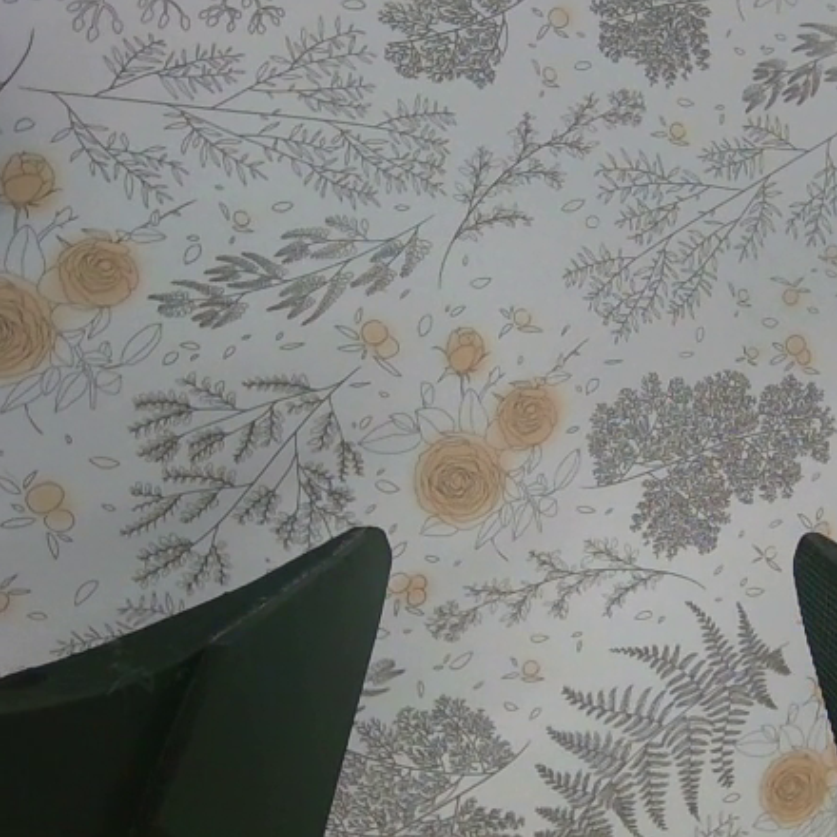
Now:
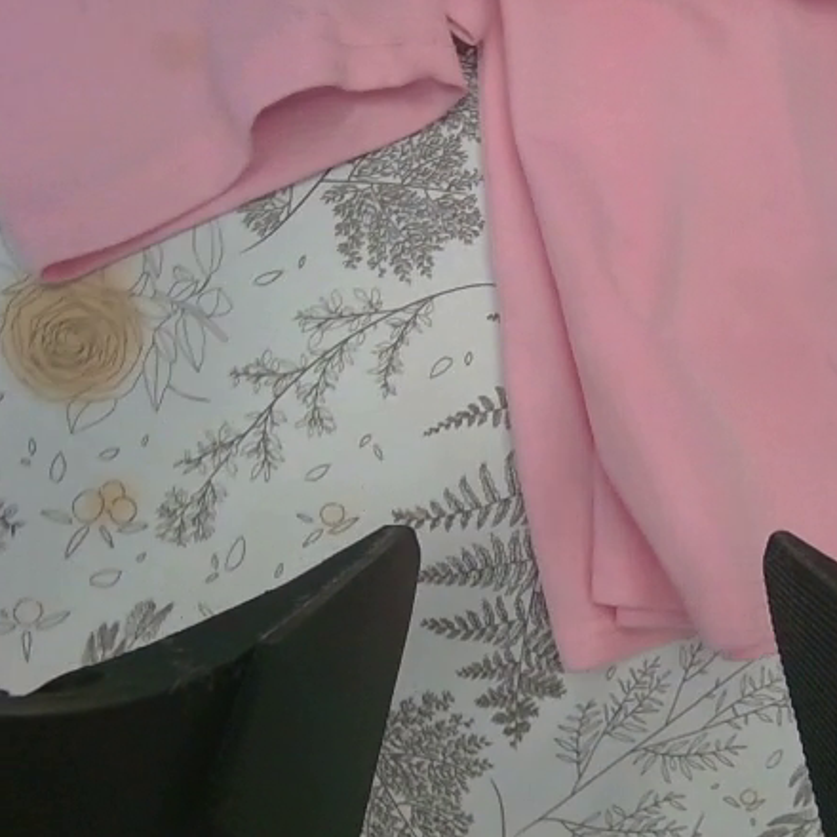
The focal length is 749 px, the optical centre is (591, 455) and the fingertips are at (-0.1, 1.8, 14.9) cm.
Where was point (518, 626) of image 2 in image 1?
[588, 798]
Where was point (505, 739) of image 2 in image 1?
out of view
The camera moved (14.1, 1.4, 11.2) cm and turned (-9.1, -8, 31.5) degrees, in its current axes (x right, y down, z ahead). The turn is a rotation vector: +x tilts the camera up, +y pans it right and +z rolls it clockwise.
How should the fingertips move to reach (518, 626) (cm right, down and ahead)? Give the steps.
In image 1: (588, 798)
Lens distortion: small
With the camera's turn undone = (588, 798) rotated by (9.1, 8, -31.5) degrees = (830, 600)
Shift in x = 830 − 518 = 312 px
Pixels from centre = 830 − 591 = 239 px
Depth = (focal length × move right − pixels from centre × move ahead) ÷ shift = (749 × 14.1 − 239 × 11.2) ÷ 312 = (10560.9 − 2676.8) ÷ 312 = 7884.1 ÷ 312 = 25.3 cm
Right of the camera = (x − centre x) × depth ÷ focal length = (518 − 591) × 25.3 ÷ 749 = -2.5 cm
Down from the camera = (y − centre y) × depth ÷ focal length = (626 − 455) × 25.3 ÷ 749 = 5.8 cm
Offset = (right, down, depth) − fingertips = (-2.5, 5.8, 25.3) − (-0.1, 1.8, 14.9) = (-2.4, 4.0, 10.4) cm
If I closed now, would that point be between the fingertips? no
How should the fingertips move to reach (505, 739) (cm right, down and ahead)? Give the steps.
In image 1: out of view, so can't triangulate
Depth by eye ≈ 25.4 cm
Right of the camera = (x − centre x) × depth ÷ focal length = (505 − 591) × 25.4 ÷ 749 = -2.9 cm
Down from the camera = (y − centre y) × depth ÷ focal length = (739 − 455) × 25.4 ÷ 749 = 9.6 cm
Offset = (right, down, depth) − fingertips = (-2.9, 9.6, 25.4) − (-0.1, 1.8, 14.9) = (-2.8, 7.8, 10.5) cm
If I closed now, would that point be between the fingertips? no
